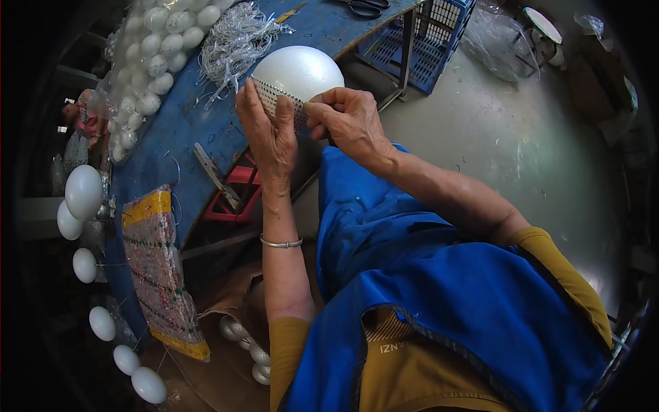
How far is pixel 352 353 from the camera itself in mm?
169

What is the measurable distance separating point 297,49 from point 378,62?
1.015 metres

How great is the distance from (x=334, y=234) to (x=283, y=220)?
0.208 metres

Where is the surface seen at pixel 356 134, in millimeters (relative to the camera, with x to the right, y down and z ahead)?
(15, -71, 203)

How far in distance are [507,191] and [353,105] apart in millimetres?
1153

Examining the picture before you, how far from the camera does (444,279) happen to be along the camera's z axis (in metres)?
0.180

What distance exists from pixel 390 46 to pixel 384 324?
4.431ft

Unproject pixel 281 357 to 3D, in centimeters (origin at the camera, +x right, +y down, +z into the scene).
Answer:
(-7.5, 19.0, 20.4)

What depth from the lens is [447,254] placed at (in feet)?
0.681

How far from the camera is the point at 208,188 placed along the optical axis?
422mm

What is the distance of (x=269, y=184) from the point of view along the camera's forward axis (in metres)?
0.256

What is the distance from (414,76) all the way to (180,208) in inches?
48.16

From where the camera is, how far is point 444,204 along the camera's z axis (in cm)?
24.5

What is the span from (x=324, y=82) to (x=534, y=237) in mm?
316

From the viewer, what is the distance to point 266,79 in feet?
0.713

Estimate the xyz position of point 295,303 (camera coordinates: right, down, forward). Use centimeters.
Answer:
(-7.0, 14.8, 28.7)

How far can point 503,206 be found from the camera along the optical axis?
0.743 ft

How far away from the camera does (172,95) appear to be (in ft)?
1.527
